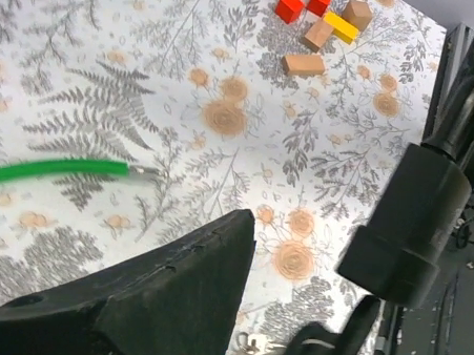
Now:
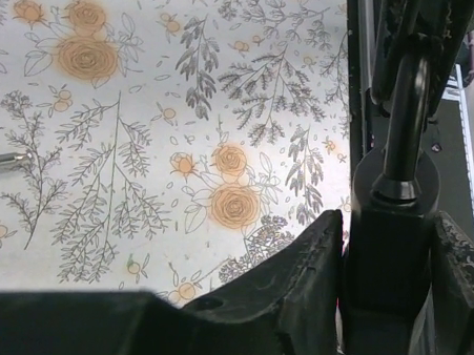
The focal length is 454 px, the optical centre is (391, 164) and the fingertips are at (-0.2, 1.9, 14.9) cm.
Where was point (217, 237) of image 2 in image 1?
[272, 281]
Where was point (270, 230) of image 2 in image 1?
[316, 290]
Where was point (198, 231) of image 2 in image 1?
[260, 271]
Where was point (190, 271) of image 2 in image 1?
[244, 301]
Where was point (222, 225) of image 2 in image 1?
[279, 272]
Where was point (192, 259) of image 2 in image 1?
[249, 292]
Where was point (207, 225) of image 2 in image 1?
[268, 268]
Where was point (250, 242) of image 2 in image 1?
[297, 294]
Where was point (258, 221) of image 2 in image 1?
[308, 278]
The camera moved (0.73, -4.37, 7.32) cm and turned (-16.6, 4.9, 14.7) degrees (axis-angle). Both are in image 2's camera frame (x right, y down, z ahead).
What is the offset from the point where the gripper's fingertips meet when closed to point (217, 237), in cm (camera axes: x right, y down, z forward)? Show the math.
Same point in image 1: (272, 281)
Lens distortion: small
Without the rotation = (272, 281) rotated by (16.6, -4.9, -14.7) degrees = (252, 180)
Parallax in y = 180 - 237 = -57 px
Pixels from centre = 180 - 164 = 16 px
Depth = (focal length * move down - pixels from centre * move ahead) / parallax = (454 * (-4.37) - 16 * 7.32) / (-57) = (-1983.98 - 117.12) / (-57) = -2101.1 / (-57) = 36.9 cm
Right of the camera = (x - centre x) * depth / focal length = (217 - 391) * 36.9 / 454 = -14.1 cm
Down from the camera = (y - centre y) * depth / focal length = (237 - 164) * 36.9 / 454 = 5.9 cm
Offset = (right, down, depth) - fingertips = (-14.1, 5.9, 36.9) - (-0.2, 1.9, 14.9) = (-13.9, 4.0, 22.0) cm
Between the fingers? no
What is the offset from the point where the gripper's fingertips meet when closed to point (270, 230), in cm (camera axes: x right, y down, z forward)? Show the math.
Same point in image 1: (316, 290)
Lens distortion: small
Without the rotation = (316, 290) rotated by (16.6, -4.9, -14.7) degrees = (297, 177)
Parallax in y = 177 - 230 = -53 px
Pixels from centre = 177 - 164 = 13 px
Depth = (focal length * move down - pixels from centre * move ahead) / parallax = (454 * (-4.37) - 13 * 7.32) / (-53) = (-1983.98 - 95.16) / (-53) = -2079.14 / (-53) = 39.2 cm
Right of the camera = (x - centre x) * depth / focal length = (270 - 391) * 39.2 / 454 = -10.4 cm
Down from the camera = (y - centre y) * depth / focal length = (230 - 164) * 39.2 / 454 = 5.7 cm
Offset = (right, down, depth) - fingertips = (-10.4, 5.7, 39.2) - (-0.2, 1.9, 14.9) = (-10.2, 3.8, 24.3) cm
Between the fingers? no
